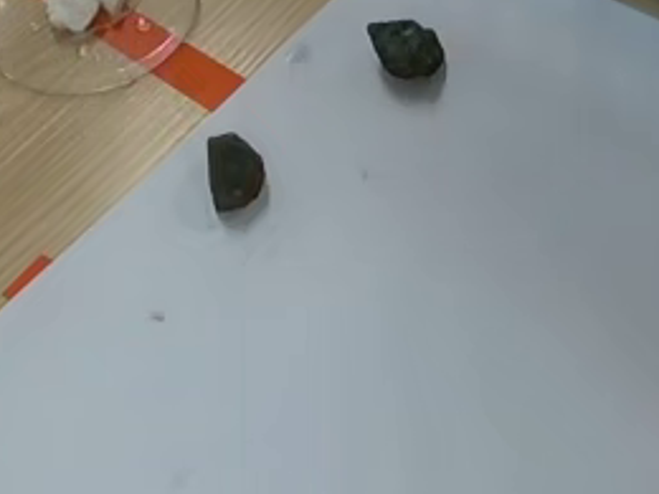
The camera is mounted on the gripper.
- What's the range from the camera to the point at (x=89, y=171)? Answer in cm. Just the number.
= 36.0
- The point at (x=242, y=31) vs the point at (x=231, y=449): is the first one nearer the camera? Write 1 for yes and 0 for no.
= 0
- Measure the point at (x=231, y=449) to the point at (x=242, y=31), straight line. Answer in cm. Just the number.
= 16.9
